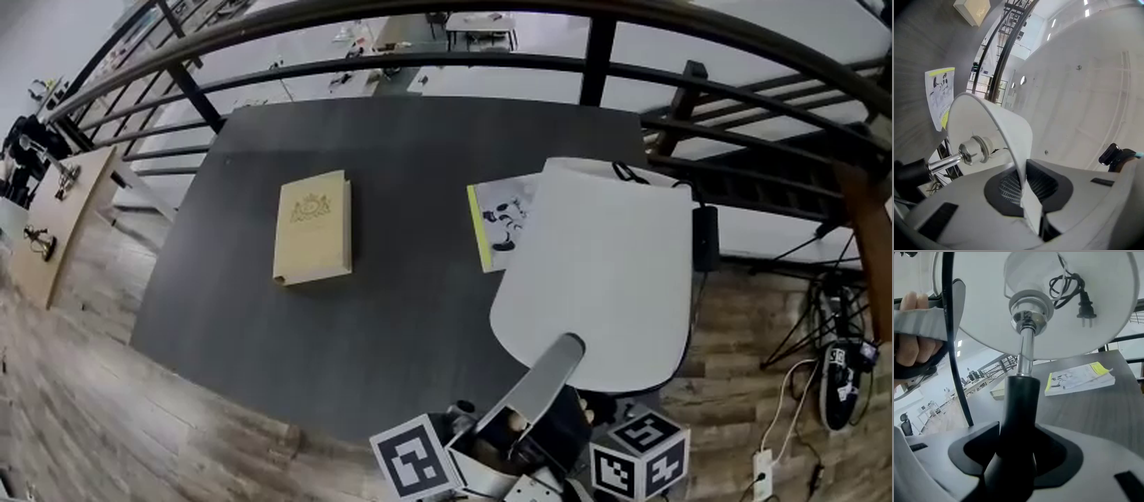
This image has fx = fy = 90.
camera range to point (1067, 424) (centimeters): 20
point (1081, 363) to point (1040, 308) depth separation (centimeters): 36
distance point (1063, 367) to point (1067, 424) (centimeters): 41
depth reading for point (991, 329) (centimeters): 14
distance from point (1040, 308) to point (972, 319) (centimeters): 11
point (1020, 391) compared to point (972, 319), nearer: point (1020, 391)
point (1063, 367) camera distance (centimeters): 52
